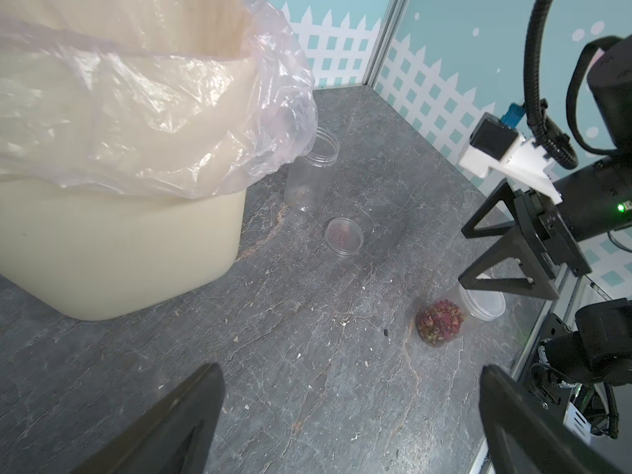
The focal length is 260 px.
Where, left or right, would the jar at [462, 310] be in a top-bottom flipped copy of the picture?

right

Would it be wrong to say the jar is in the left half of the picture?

yes

